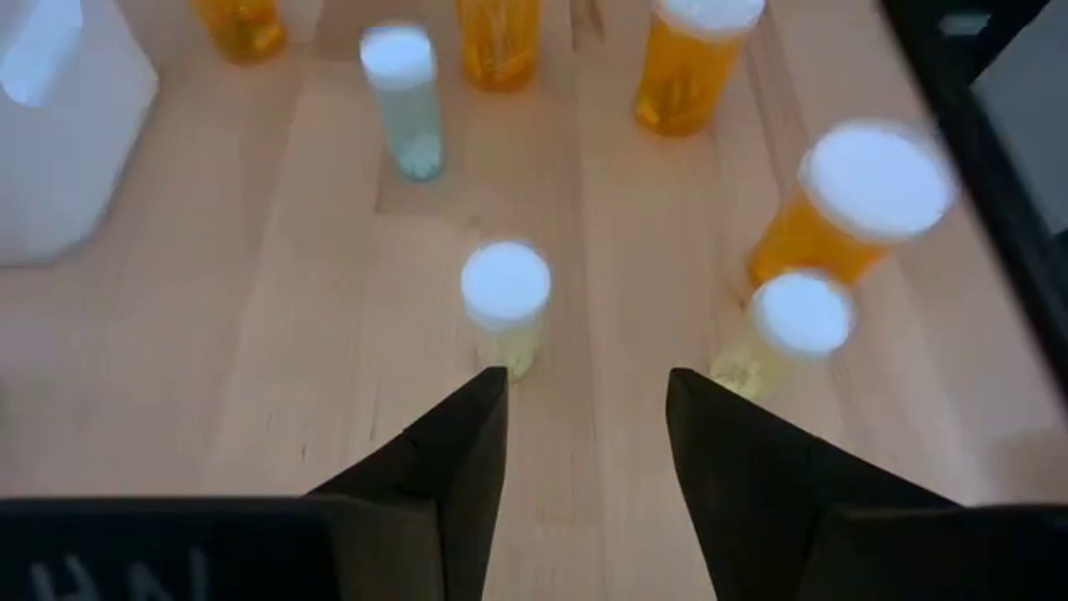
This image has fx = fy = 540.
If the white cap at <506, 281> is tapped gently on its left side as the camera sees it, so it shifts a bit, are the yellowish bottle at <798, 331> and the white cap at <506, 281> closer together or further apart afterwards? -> closer together
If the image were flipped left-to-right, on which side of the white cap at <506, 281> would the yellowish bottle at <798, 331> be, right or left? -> left
